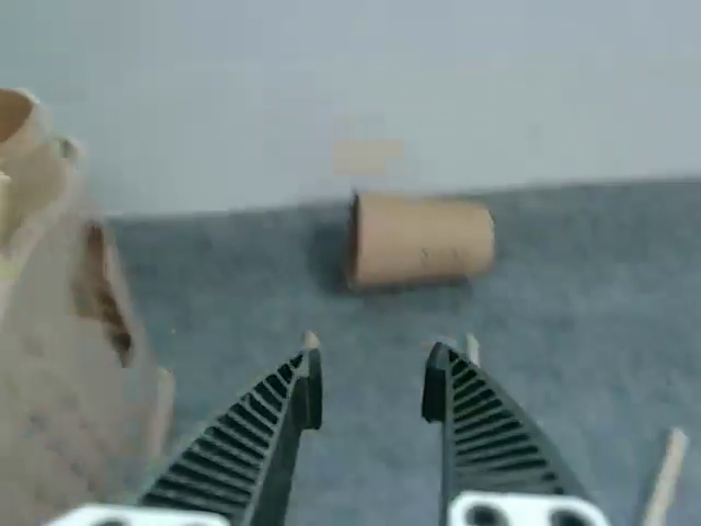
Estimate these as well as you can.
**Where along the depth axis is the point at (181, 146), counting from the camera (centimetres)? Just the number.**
39.8

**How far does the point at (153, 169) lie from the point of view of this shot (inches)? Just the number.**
16.0

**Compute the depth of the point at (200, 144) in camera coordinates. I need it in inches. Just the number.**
15.7

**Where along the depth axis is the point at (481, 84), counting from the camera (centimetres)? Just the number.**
38.8

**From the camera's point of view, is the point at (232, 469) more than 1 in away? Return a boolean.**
True

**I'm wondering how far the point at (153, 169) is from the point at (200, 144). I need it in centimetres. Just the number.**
4.6

